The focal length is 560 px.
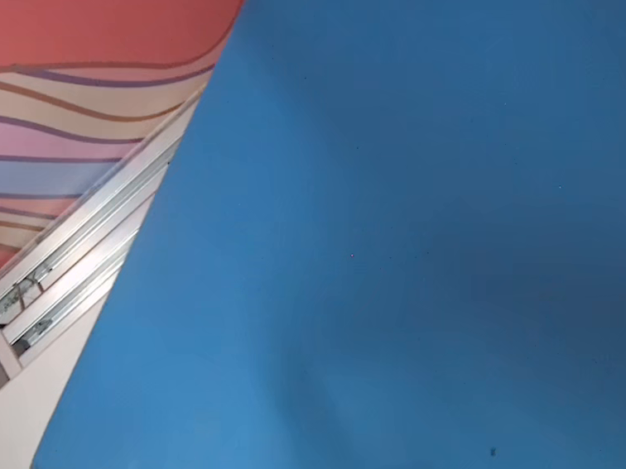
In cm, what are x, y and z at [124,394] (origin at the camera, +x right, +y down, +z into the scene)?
(-5.6, 4.5, 16.7)

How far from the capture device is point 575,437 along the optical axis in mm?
142

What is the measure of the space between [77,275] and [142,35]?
13.6 cm

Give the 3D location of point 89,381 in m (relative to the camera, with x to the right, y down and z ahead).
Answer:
(-0.067, 0.042, 0.170)

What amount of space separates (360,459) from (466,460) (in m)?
0.028

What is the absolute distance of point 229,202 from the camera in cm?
16.8

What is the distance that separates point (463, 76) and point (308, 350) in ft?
0.282

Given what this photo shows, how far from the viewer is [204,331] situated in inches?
6.49

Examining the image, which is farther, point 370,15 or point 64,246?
point 64,246

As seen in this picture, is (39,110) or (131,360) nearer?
(131,360)

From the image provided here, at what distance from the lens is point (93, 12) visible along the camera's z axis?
250 millimetres

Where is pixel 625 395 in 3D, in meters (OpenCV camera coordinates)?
(0.080, 0.039, 0.140)

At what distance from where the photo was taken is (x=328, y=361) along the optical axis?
0.157 meters

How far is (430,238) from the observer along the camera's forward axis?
0.155 metres

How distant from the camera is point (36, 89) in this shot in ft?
0.865

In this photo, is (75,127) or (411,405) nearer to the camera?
(411,405)

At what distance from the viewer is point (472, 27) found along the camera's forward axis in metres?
0.160

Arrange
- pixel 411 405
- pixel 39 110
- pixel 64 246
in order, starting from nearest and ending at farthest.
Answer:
pixel 411 405 < pixel 39 110 < pixel 64 246

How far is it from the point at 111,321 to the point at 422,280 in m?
0.094

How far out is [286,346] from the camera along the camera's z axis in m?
0.159

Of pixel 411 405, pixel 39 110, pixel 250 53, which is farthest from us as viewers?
pixel 39 110

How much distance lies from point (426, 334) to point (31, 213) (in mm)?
269

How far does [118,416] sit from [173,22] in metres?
0.194
